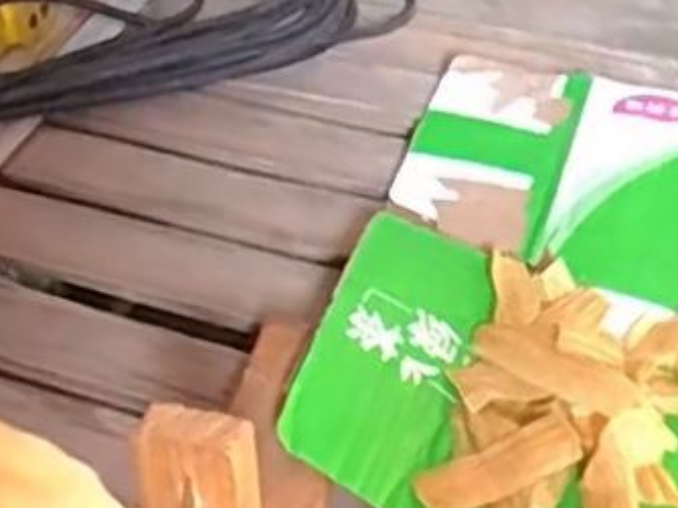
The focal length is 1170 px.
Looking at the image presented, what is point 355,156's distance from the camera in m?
0.778

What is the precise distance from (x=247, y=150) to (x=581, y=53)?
27.1 cm

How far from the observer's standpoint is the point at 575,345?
62.5cm

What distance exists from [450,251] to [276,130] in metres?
0.183

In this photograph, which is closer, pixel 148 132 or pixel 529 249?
pixel 529 249

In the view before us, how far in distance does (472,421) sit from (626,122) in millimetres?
289

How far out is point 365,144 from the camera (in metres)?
0.786

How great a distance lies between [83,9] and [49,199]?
21.2 centimetres

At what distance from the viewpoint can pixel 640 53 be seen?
0.889m

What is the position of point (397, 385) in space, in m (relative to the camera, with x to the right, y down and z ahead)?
(0.029, 0.066, 0.599)

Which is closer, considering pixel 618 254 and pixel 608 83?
pixel 618 254

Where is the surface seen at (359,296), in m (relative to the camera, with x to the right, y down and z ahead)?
(0.010, 0.022, 0.622)

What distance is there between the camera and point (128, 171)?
29.46 inches

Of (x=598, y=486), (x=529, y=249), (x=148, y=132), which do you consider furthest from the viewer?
(x=148, y=132)

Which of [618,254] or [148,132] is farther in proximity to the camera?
[148,132]

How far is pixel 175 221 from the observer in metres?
0.716

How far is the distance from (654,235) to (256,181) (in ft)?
0.806

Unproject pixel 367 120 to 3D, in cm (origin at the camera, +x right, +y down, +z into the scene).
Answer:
(1.9, -9.2, 80.2)

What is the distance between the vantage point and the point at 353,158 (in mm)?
777

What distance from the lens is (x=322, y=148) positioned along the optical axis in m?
0.782

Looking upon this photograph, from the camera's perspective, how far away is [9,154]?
76.3 centimetres

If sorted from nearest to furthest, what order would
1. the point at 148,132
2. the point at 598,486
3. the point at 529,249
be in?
the point at 598,486, the point at 529,249, the point at 148,132

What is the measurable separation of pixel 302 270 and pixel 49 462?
57.1cm
